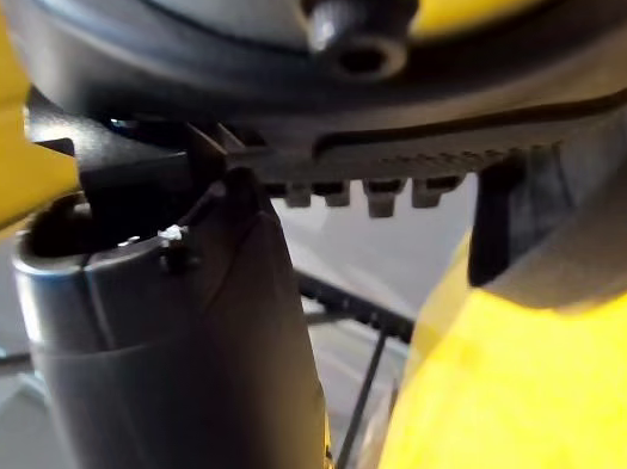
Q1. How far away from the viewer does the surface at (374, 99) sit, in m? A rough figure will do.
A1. roughly 0.06 m

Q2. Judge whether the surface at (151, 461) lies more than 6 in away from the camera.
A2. no

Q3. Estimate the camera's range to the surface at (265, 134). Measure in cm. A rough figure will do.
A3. roughly 6 cm

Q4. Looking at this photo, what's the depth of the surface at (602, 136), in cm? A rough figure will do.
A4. roughly 13 cm

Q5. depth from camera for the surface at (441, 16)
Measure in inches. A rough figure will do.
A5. roughly 2 in

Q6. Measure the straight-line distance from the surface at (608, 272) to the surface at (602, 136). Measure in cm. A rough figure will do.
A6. roughly 5 cm

